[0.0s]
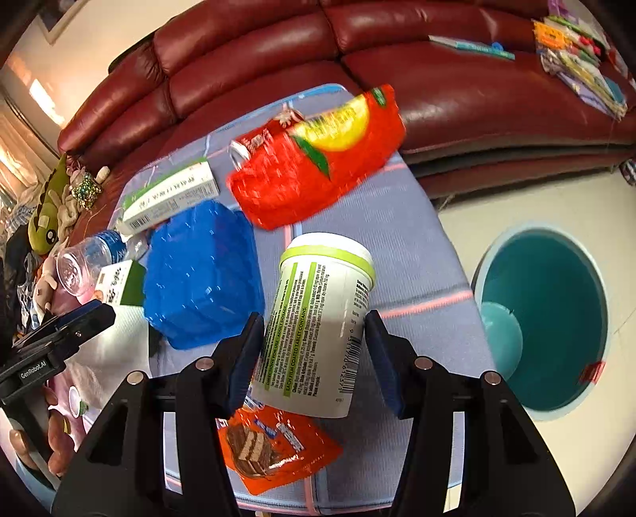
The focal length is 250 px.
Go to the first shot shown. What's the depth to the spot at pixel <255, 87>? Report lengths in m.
roughly 0.658m
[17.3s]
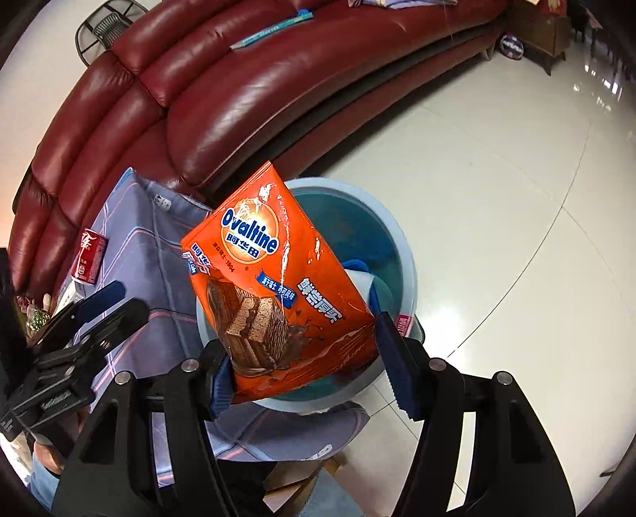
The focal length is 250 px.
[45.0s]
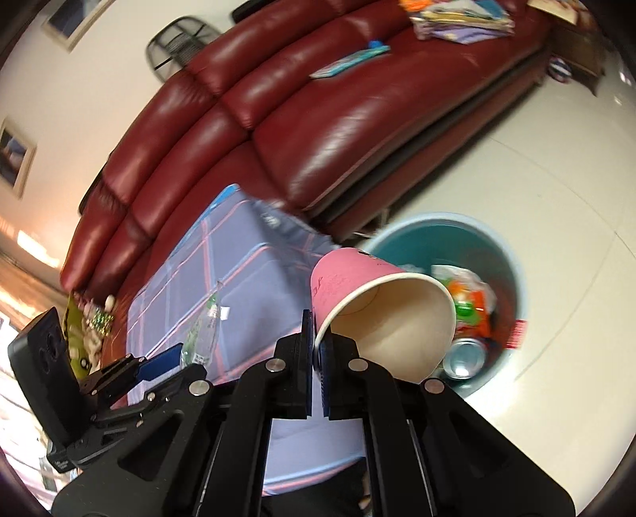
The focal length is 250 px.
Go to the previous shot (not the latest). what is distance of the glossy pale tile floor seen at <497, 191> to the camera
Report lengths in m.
roughly 0.558m
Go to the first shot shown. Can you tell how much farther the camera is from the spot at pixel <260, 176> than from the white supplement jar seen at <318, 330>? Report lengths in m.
roughly 0.099m
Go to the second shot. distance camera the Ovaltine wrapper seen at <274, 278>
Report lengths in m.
roughly 0.104m
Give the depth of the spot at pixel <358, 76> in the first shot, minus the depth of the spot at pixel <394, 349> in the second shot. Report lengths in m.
0.439m
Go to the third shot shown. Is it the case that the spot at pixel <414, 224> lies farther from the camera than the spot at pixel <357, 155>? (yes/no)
no
